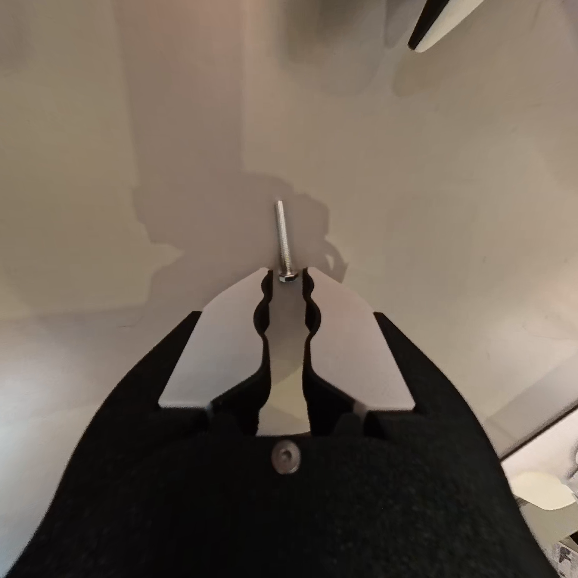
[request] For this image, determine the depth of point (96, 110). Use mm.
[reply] 108
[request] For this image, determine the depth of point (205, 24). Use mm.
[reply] 101
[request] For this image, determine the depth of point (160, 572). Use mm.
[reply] 36
